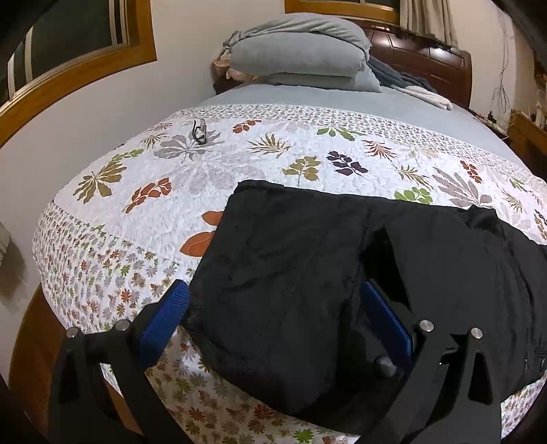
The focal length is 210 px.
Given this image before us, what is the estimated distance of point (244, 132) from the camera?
0.444 metres

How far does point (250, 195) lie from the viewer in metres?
0.201

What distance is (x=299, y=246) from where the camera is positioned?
15.7 cm

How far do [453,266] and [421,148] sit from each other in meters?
0.444

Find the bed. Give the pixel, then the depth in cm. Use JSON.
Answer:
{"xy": [137, 191], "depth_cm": 27.6}

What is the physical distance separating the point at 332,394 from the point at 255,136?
44.6 cm

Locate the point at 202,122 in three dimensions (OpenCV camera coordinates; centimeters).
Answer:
(-19.6, -28.1, 50.6)

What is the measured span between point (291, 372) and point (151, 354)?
0.246 ft

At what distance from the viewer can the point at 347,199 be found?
0.607 ft

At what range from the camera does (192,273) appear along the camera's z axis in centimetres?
18.0

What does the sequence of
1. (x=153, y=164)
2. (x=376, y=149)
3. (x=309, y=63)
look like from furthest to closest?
1. (x=309, y=63)
2. (x=376, y=149)
3. (x=153, y=164)

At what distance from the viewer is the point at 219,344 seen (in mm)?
109

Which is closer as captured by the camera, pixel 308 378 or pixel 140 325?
pixel 140 325

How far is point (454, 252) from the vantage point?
0.139m

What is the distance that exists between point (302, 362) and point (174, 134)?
0.543 m

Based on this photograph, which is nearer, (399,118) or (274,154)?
(274,154)

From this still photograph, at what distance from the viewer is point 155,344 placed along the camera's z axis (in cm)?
6.6

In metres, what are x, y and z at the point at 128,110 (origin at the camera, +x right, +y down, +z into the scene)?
(-0.844, -0.663, 0.865)
